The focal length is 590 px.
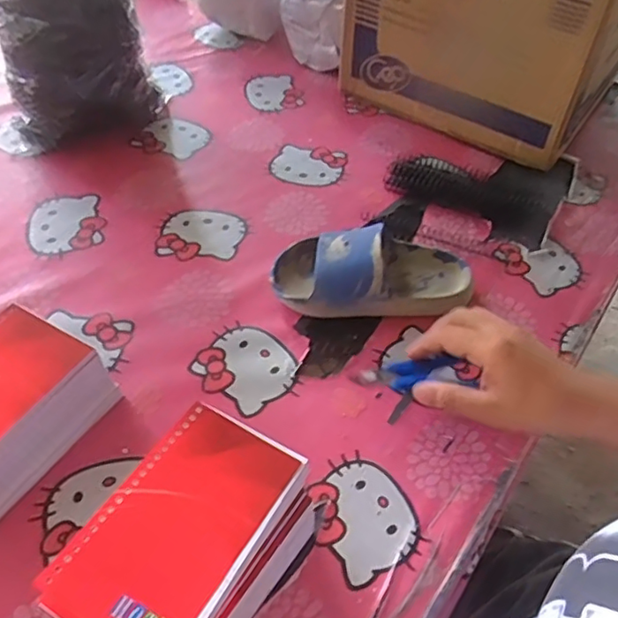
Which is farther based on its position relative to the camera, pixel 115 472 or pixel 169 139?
pixel 169 139

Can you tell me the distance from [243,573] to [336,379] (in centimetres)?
19.2

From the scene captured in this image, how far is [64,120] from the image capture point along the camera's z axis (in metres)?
0.641

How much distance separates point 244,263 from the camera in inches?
22.33

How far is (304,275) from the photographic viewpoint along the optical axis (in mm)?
539

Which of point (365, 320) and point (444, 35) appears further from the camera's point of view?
point (444, 35)

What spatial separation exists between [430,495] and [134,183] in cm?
43.7

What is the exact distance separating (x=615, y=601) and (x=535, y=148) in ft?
1.780

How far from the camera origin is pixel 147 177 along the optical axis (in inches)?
25.41

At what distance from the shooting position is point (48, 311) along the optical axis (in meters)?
0.525

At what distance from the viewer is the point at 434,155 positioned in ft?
2.240

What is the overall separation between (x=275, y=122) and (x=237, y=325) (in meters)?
0.320

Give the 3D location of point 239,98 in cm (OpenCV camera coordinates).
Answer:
(-8.5, -26.2, 75.5)

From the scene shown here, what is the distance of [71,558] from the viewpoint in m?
0.316

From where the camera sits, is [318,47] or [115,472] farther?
[318,47]

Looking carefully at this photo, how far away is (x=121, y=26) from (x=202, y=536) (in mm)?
503

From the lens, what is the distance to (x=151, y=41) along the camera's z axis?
82.8 cm

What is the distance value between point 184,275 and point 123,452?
0.580 ft

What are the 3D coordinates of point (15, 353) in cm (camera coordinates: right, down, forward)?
(-20.2, 3.1, 41.9)

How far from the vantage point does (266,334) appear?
0.512 m

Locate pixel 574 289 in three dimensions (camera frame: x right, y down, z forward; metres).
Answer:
(0.255, -0.019, 0.558)

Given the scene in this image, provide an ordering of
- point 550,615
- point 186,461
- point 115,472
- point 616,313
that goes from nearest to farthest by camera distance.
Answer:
point 550,615
point 186,461
point 115,472
point 616,313

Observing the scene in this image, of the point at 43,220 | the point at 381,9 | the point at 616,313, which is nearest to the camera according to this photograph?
the point at 43,220
